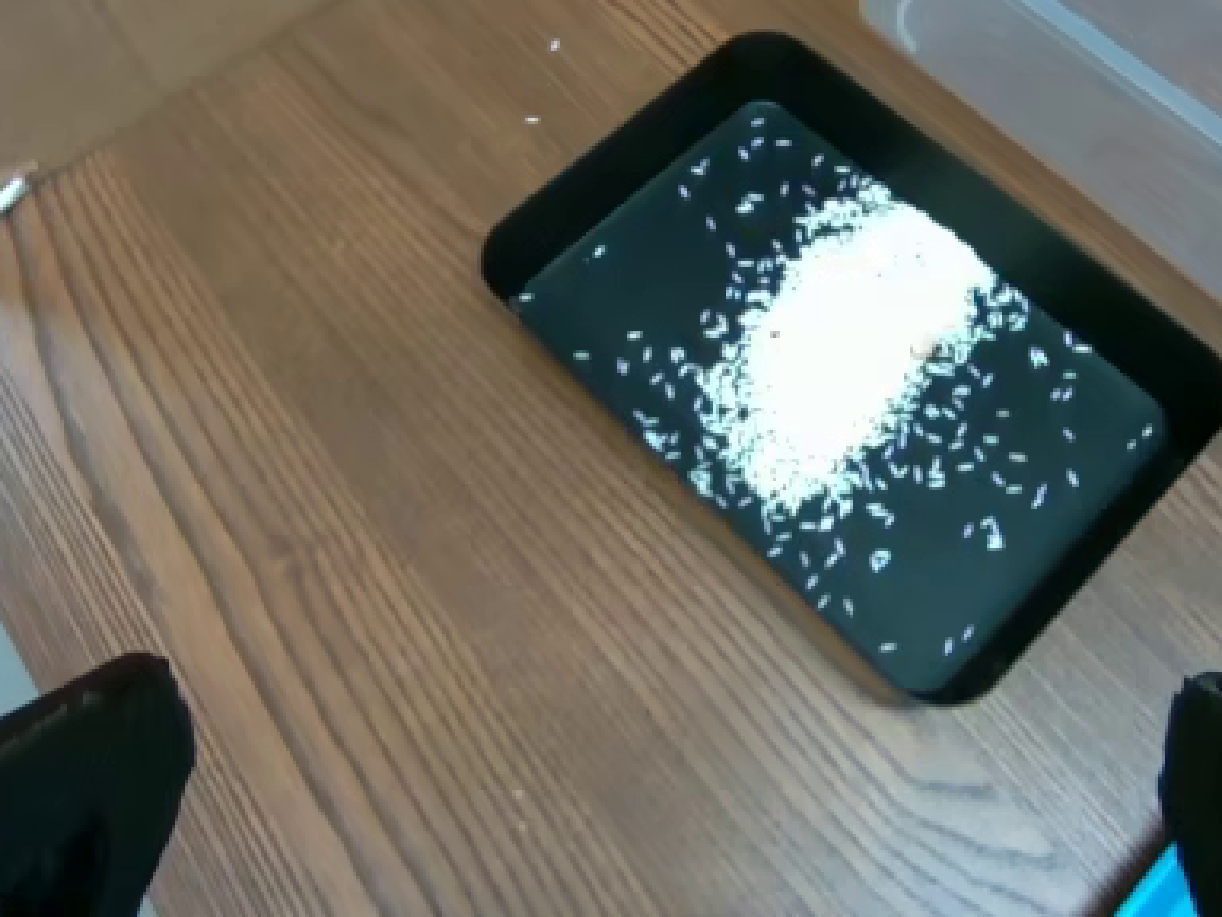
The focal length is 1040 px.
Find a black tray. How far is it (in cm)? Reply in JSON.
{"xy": [599, 246], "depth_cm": 48.1}
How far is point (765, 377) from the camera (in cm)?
44.9
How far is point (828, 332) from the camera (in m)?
0.457
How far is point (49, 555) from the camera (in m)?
0.433
